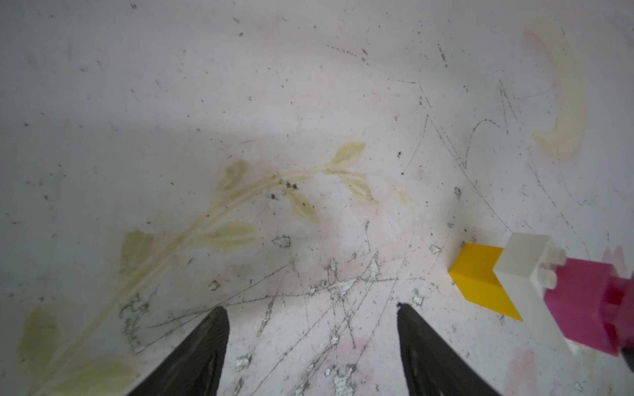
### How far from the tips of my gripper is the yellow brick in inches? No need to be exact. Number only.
5

